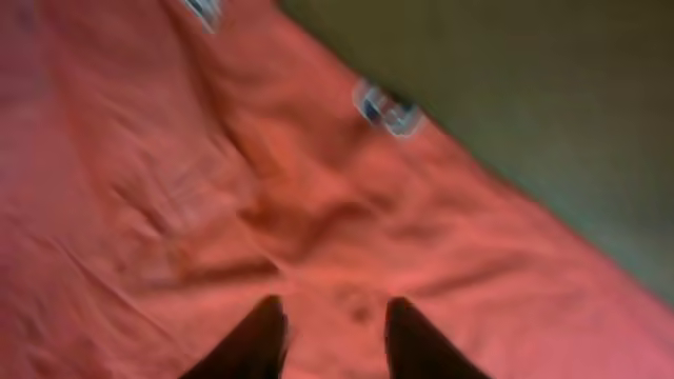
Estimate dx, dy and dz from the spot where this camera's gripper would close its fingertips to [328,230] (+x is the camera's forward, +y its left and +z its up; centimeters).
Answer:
(14.7, 0.4, 0.5)

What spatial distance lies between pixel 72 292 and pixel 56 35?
195 mm

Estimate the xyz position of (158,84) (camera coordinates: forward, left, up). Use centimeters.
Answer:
(24.3, 12.6, 7.4)

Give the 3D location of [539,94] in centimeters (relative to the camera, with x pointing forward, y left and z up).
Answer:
(21.8, -13.3, 6.1)

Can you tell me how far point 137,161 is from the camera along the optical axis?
0.829 ft

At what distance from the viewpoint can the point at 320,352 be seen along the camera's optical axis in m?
0.256

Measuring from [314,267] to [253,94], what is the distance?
5.11 inches

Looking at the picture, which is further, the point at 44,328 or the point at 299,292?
the point at 44,328

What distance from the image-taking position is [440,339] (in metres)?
0.068

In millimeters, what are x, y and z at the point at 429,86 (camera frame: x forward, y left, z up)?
(224, -63, 67)

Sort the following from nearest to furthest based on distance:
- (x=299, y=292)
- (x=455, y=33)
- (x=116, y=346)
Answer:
1. (x=455, y=33)
2. (x=299, y=292)
3. (x=116, y=346)

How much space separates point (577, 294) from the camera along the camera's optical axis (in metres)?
0.234

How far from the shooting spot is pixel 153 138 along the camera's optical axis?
24.9 cm

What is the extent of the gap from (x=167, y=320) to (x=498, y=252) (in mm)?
253

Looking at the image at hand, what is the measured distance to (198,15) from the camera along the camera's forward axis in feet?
0.762

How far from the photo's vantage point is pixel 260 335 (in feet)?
0.226

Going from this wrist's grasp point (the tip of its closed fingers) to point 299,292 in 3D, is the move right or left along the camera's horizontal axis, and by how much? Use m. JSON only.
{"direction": "left", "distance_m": 0.025}

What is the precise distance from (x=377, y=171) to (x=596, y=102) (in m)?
0.146

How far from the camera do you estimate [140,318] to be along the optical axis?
269 millimetres

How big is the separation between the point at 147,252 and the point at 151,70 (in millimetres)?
135

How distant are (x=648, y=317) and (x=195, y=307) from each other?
1.058 feet

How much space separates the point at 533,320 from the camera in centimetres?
23.8

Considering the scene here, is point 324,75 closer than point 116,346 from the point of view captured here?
Yes

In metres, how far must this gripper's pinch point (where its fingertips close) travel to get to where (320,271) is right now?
0.155

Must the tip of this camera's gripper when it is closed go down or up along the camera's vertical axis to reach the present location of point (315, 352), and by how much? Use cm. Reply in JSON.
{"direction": "down", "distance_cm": 8.9}

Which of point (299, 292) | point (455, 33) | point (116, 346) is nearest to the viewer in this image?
point (455, 33)
